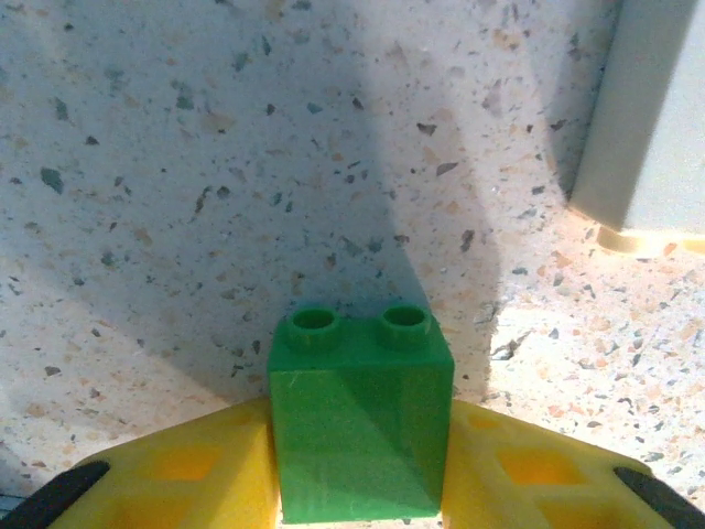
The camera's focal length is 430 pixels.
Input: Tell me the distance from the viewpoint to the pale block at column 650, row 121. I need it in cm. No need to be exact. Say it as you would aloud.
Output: Six centimetres.
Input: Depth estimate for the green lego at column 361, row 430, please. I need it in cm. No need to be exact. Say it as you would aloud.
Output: Eight centimetres.
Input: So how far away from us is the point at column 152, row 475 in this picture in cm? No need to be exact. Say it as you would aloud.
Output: Six centimetres.
